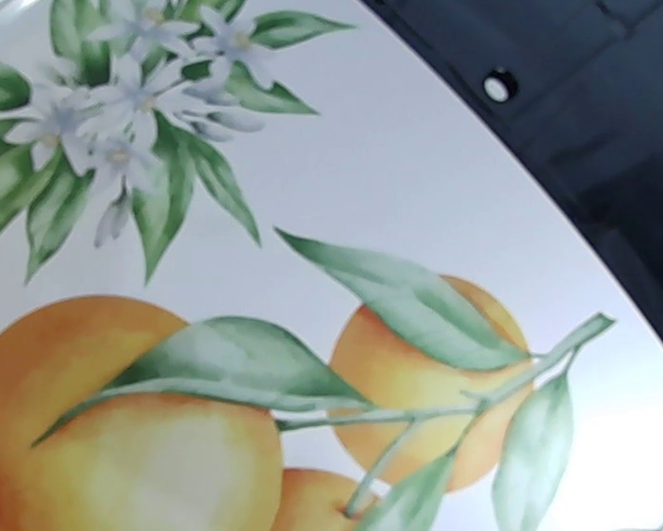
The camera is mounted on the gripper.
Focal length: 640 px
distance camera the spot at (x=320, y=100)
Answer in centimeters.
~61.5cm
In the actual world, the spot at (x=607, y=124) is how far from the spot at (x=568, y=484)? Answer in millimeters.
~2796mm
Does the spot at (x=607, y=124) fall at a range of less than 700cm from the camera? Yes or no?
Yes
